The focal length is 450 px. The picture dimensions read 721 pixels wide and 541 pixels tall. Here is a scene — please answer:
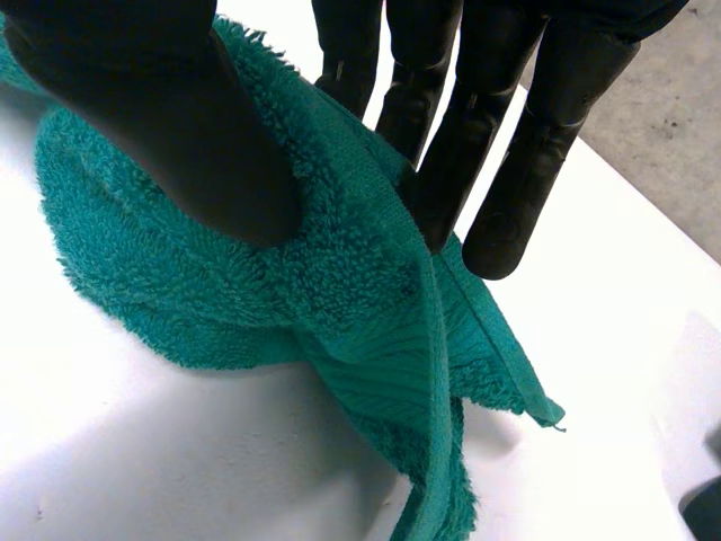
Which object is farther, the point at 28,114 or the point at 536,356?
the point at 536,356

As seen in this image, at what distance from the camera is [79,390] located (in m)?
0.146

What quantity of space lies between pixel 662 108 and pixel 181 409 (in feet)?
2.001

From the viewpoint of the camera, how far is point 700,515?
0.222 meters

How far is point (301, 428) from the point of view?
0.549 feet

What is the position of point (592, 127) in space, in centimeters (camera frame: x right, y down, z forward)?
(30.9, -18.2, 57.8)

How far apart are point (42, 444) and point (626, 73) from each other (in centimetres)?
65.3

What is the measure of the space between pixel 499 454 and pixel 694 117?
510 millimetres

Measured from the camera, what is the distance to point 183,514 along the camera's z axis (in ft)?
0.448

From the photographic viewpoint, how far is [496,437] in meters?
0.207

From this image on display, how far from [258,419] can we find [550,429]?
15.0 centimetres

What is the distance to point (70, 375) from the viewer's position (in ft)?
0.485

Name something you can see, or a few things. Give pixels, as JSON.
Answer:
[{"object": "towel", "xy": [339, 283]}]

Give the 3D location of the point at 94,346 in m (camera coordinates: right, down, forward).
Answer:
(-0.093, 0.028, 0.155)

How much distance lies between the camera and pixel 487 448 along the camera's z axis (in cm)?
20.2

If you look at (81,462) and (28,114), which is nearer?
(81,462)

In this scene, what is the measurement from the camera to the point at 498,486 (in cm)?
19.2

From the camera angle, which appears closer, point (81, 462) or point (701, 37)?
point (81, 462)
